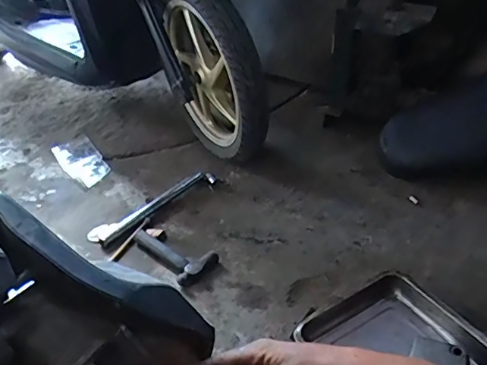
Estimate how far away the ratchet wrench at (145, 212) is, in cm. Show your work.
Opposite edges: (92, 242), (214, 176)
Physical size across the line of sight ≈ 35.3 cm
Apparent size = √((214 − 92)² + (242 − 176)²) = 139 px
Focal length ≈ 490 px
Depth = focal length × physical size ÷ apparent size = 490 × 35.3 ÷ 139 = 124.4 cm
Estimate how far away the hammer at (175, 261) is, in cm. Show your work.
Opposite edges: (133, 237), (217, 265)
Physical size across the line of sight ≈ 20.2 cm
Apparent size = √((217 − 133)² + (265 − 237)²) = 89 px
Depth = focal length × physical size ÷ apparent size = 490 × 20.2 ÷ 89 = 111.2 cm
